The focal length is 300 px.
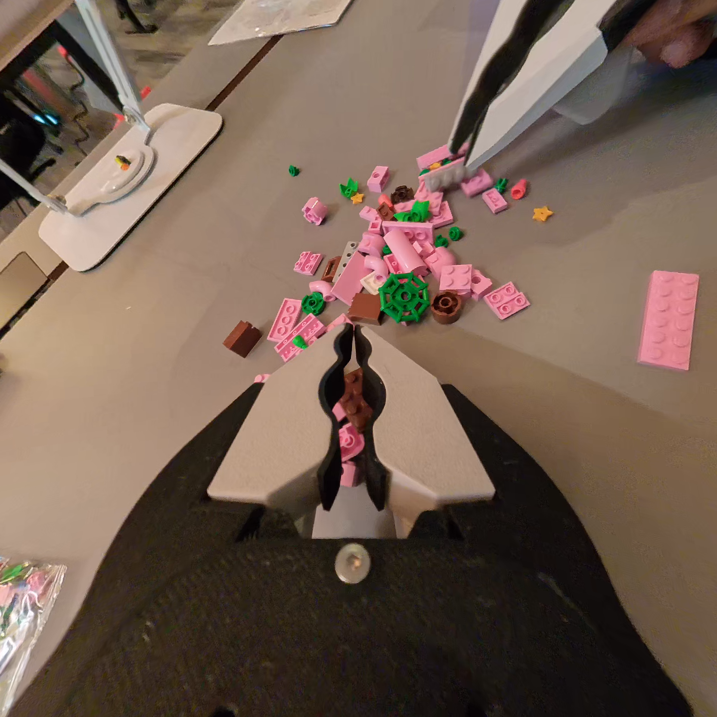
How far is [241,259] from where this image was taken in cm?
23.9

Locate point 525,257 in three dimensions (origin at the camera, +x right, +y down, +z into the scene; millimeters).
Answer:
(94, -57, 168)

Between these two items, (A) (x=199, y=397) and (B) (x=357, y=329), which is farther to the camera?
(A) (x=199, y=397)

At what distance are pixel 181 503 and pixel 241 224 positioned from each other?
0.816 ft

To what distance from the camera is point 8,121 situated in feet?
4.459

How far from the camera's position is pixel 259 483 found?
2.63 inches

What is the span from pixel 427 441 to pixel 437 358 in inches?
3.62

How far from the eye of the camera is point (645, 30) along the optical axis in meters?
0.133

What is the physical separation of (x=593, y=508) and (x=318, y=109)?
1.188 ft

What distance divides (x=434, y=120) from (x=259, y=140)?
0.561 feet

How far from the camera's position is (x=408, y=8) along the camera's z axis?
0.301m

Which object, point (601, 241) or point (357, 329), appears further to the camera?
point (601, 241)

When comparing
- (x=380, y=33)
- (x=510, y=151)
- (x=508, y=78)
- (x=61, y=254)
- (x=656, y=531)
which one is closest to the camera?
(x=656, y=531)

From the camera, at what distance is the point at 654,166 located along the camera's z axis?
0.165 m

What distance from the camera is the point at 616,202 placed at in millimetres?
164

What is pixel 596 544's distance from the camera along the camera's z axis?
0.382 ft

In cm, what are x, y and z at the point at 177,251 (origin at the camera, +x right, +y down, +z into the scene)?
(-16.1, -9.5, 26.8)
